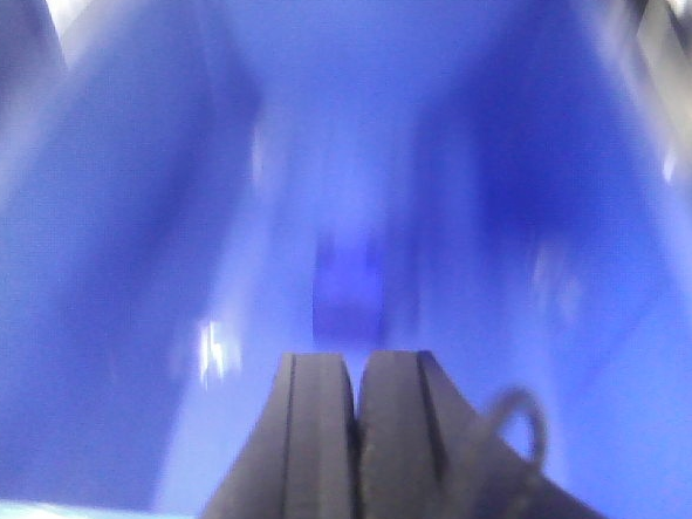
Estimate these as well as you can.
[request] How far apart are the spot at column 423, row 171 and the spot at column 94, row 158 in real space, point to point?
[reply] 0.293 metres.
[request] From where this photo was taken, how far away is the spot at column 445, row 61?
[reply] 0.545 metres.
[request] Let me know the depth of the spot at column 473, row 461.
[reply] 0.073 metres.
